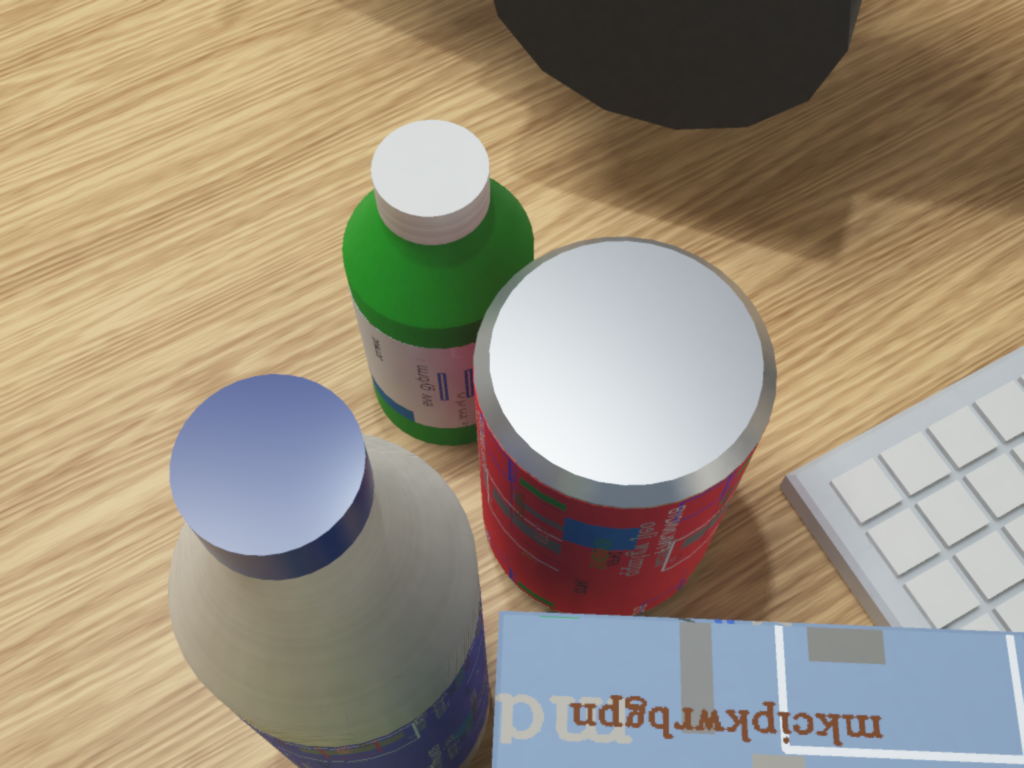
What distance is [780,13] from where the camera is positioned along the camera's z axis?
0.321 meters

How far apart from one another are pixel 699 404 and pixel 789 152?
0.660 feet

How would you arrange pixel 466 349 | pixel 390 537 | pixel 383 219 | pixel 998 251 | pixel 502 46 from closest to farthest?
pixel 390 537, pixel 383 219, pixel 466 349, pixel 998 251, pixel 502 46

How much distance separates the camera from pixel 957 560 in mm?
355

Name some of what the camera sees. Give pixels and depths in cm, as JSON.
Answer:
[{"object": "bottle", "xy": [331, 587], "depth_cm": 19.4}]

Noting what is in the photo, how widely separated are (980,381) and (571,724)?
25.5 cm

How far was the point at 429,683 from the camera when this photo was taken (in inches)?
8.74

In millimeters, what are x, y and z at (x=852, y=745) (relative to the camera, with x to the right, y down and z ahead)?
(53, 56, 180)

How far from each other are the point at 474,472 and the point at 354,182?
0.126 metres

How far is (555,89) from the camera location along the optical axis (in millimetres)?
455

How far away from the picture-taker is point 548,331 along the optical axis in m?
0.282

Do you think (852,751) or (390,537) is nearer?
(852,751)

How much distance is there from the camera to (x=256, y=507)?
175mm

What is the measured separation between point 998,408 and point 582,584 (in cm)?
15.4

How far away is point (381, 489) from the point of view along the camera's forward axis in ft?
0.668

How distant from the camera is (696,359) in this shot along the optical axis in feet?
0.916

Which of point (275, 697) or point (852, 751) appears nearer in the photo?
point (852, 751)

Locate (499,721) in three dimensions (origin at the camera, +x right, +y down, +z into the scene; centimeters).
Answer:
(-0.2, 5.3, 18.2)
